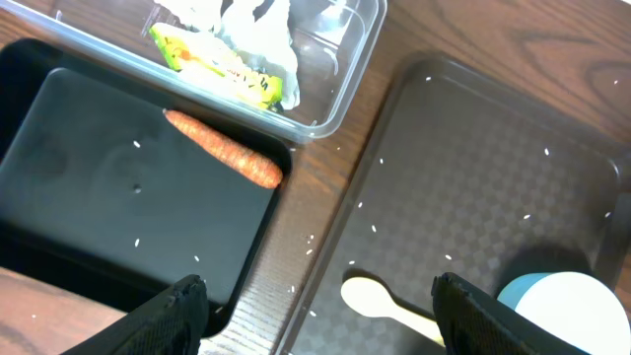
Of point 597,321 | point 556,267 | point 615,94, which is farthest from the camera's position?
point 615,94

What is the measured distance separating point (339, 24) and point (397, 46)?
0.225ft

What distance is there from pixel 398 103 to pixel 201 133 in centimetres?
20.5

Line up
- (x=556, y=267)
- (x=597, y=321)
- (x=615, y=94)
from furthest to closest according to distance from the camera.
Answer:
(x=615, y=94) → (x=556, y=267) → (x=597, y=321)

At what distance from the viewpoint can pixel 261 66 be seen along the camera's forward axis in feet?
1.046

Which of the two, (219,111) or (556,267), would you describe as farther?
(556,267)

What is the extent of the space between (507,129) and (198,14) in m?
0.345

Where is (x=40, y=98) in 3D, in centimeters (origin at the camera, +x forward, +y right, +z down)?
(31.0, -27.1, -7.8)

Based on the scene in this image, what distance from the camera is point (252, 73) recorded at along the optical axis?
0.879 ft

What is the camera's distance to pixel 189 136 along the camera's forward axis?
31.0 cm

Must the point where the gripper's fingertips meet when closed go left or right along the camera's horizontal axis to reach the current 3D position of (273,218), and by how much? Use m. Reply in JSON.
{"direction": "left", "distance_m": 0.044}

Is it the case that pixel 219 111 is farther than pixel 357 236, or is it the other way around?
pixel 357 236

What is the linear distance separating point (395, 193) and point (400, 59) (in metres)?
0.148

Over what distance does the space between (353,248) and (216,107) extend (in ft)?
0.630

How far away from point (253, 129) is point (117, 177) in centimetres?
14.1

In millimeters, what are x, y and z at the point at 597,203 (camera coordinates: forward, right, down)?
(355, 314, 28)

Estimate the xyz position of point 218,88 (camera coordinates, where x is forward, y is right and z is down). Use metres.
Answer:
(0.311, -0.097, -0.088)

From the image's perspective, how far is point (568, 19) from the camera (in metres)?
0.374

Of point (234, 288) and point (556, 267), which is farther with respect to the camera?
point (556, 267)

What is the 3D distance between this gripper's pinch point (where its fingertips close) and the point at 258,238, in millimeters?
231

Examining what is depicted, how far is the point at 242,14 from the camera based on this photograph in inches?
11.82

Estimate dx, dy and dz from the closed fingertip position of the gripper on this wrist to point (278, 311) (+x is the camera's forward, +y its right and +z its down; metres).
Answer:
(0.222, -0.038, 0.098)

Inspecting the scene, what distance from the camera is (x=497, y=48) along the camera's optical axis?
1.189ft

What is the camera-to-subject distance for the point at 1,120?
0.291 meters

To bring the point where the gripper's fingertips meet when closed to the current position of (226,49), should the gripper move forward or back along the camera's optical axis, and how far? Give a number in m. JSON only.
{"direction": "forward", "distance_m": 0.172}

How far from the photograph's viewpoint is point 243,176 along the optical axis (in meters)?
0.322

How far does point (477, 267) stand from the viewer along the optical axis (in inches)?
13.24
